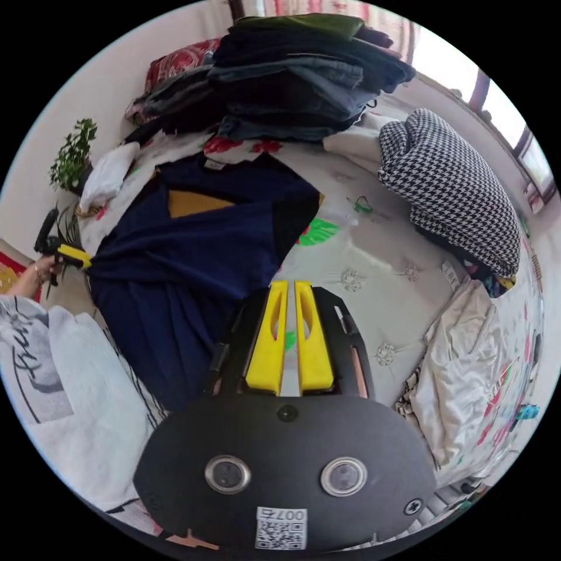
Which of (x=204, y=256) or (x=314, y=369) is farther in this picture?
(x=204, y=256)

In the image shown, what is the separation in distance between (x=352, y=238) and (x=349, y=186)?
0.142 m

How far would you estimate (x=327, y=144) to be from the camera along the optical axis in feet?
0.969

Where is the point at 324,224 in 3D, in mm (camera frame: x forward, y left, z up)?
(276, -78, 111)

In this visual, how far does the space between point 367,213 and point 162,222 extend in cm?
42.7

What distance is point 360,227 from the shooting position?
0.890ft

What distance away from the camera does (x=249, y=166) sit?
12.73 inches

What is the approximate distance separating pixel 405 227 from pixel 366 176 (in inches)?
6.25

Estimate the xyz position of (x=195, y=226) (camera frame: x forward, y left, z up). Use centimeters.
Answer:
(27.6, 16.4, 11.4)

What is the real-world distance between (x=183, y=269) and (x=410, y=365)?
1.345 feet

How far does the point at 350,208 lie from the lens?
28.5cm

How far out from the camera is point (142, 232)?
0.278 metres

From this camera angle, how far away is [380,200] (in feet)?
0.949

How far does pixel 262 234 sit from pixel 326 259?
0.114 meters

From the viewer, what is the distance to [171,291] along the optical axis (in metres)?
0.242

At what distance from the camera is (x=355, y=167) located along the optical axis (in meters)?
0.322

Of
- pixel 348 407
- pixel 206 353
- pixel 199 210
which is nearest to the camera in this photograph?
pixel 348 407

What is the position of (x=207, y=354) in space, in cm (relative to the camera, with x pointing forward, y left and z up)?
(21.4, 10.9, -9.9)

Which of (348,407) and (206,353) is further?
(206,353)

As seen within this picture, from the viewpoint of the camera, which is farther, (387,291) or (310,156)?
(310,156)

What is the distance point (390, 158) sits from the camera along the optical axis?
0.201 metres

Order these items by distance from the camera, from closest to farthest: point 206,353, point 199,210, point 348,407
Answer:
point 348,407, point 206,353, point 199,210

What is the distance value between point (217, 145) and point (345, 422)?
640 mm
